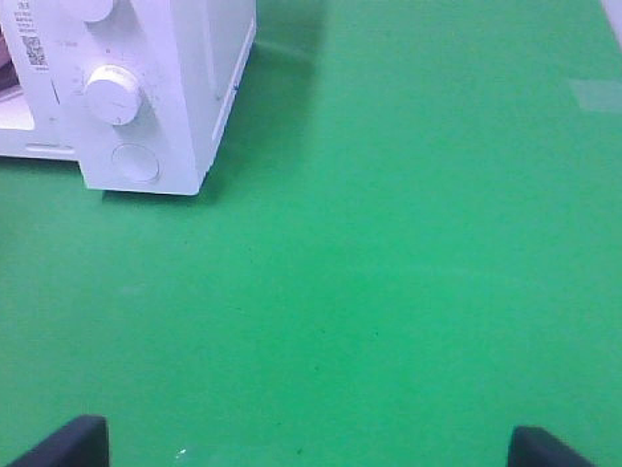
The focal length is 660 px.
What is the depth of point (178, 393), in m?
0.42
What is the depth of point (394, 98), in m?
0.64
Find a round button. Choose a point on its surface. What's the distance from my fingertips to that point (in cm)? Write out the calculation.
Where the fingertips would meet: at (315, 466), depth ≈ 12.0 cm
Round button: at (112, 92), depth ≈ 44.3 cm
Ahead = object depth − fingertip depth = 44.3 − 12.0 = 32.3 cm
Right of the fingertips ≈ -13.5 cm
Down from the fingertips ≈ -16.5 cm
Total distance = √(ahead² + right² + down²) = √(32.3² + (-13.5)² + (-16.5)²) = 38.7 cm
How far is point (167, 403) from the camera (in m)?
0.42
